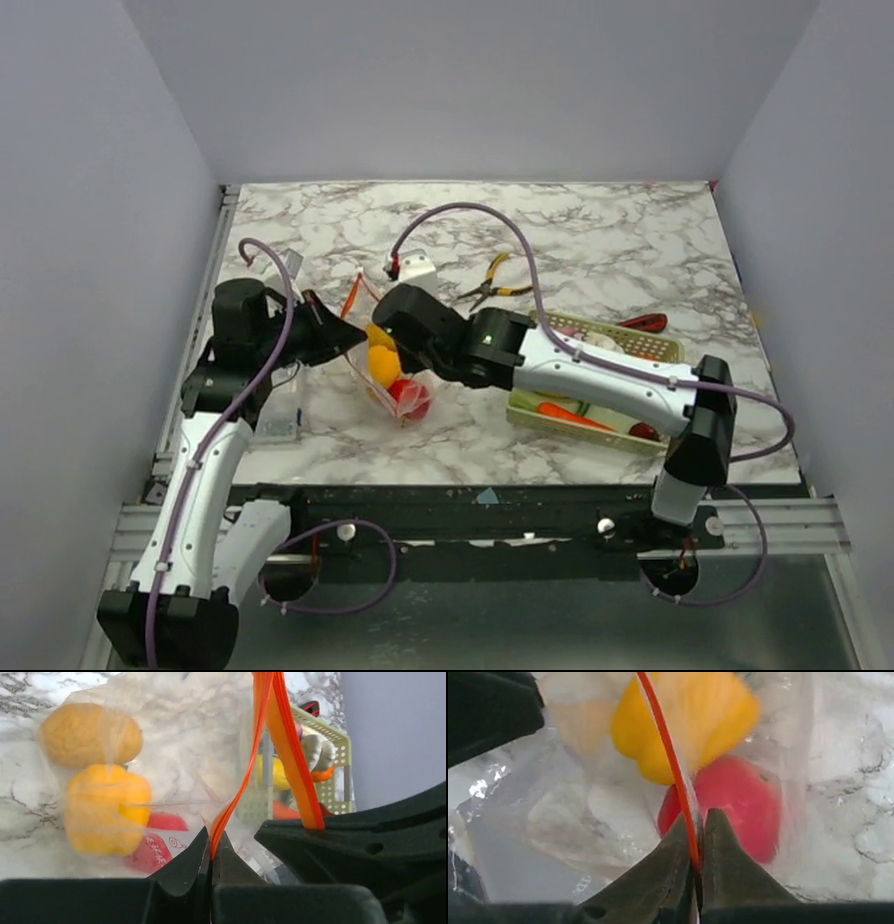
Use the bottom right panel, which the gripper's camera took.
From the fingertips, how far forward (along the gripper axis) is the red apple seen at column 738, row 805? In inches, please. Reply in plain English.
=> The along-axis distance from the fingertips to the red apple seen at column 738, row 805 works out to 2.7 in.
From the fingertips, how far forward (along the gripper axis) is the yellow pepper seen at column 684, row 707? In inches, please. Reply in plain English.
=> The along-axis distance from the fingertips to the yellow pepper seen at column 684, row 707 works out to 4.6 in.
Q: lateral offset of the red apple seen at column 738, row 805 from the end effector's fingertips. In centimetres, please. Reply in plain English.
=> The lateral move that lines the hand up with the red apple seen at column 738, row 805 is 1.5 cm right.
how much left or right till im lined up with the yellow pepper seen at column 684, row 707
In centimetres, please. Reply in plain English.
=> Laterally, the yellow pepper seen at column 684, row 707 lies away from the gripper tips by 1.5 cm left.
